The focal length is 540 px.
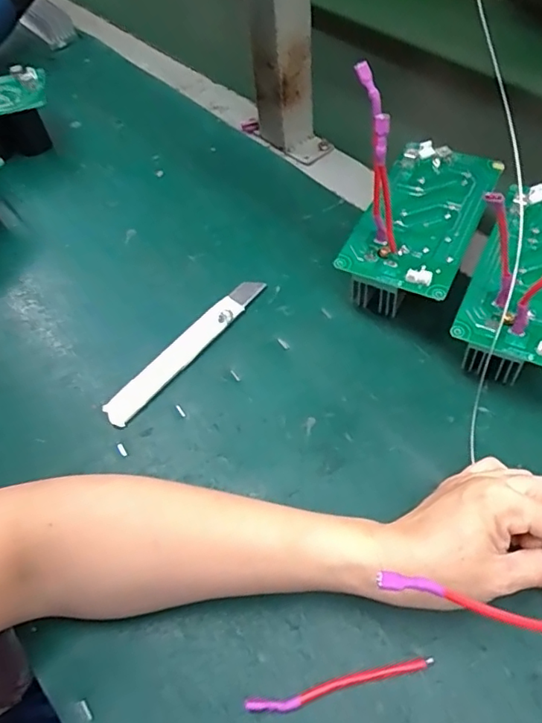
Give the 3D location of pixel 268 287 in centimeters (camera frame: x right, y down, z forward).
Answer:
(-0.2, -6.1, 43.9)

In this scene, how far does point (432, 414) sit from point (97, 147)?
1.439 feet

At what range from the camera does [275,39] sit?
0.45m

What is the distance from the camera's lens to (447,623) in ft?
0.98

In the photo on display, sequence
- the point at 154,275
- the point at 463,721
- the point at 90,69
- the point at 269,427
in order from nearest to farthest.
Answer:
the point at 463,721 → the point at 269,427 → the point at 154,275 → the point at 90,69

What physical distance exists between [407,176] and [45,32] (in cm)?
53.2

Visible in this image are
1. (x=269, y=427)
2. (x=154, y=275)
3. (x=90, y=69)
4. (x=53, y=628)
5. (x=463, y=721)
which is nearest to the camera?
(x=463, y=721)

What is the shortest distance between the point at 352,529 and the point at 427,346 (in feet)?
0.54

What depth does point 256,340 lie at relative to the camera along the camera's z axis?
41.1 cm

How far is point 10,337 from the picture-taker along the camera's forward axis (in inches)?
17.08

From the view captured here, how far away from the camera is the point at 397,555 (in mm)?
267

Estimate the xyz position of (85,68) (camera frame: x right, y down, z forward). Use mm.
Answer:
(-222, -351, 636)

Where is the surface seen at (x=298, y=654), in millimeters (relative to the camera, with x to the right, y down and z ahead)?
(15, 157, 297)

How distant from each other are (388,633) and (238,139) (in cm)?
46.2

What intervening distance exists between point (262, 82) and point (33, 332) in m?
0.30

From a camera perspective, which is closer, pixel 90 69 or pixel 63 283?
pixel 63 283

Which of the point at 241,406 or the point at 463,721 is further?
the point at 241,406

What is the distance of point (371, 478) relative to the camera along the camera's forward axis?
34.7cm

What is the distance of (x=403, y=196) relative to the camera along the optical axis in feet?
1.34

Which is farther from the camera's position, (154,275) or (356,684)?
(154,275)

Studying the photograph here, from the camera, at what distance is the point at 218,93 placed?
0.60 m

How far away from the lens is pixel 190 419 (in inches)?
14.99

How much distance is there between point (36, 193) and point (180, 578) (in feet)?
1.33
